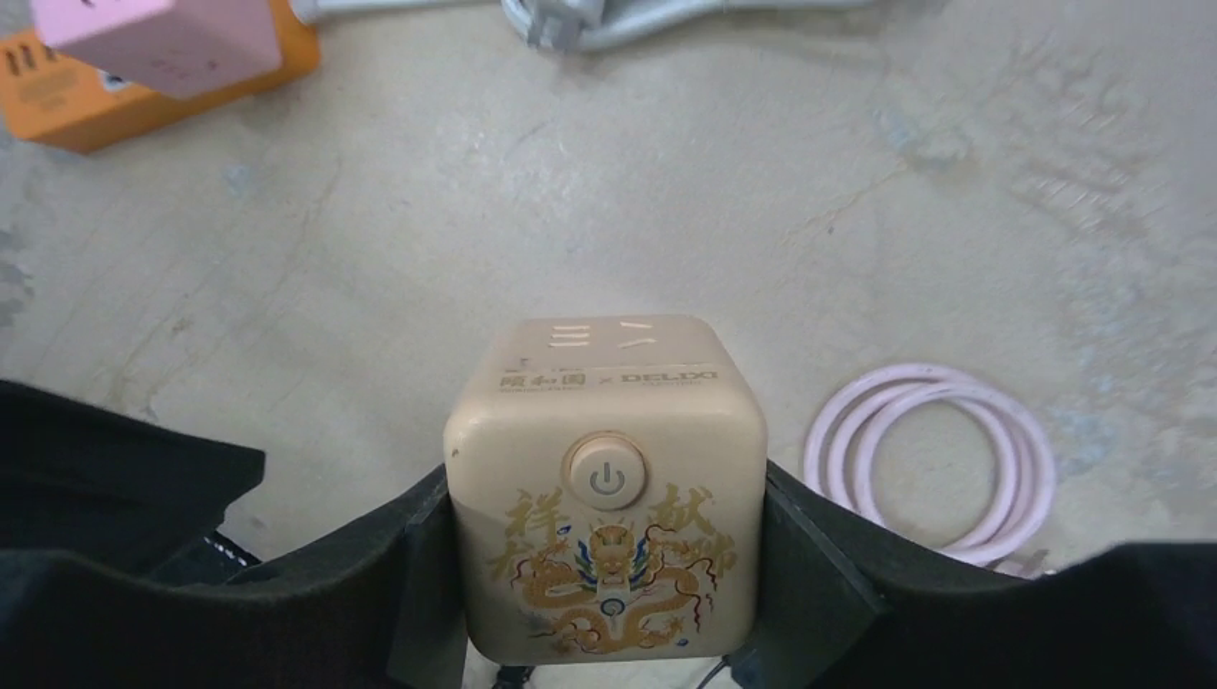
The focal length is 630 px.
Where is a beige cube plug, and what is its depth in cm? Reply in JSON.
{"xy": [606, 429], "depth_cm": 10.4}
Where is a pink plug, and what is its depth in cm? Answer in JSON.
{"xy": [184, 46], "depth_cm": 25.0}
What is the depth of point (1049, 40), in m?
0.261
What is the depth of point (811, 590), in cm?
8.3
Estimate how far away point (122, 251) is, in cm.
34.2
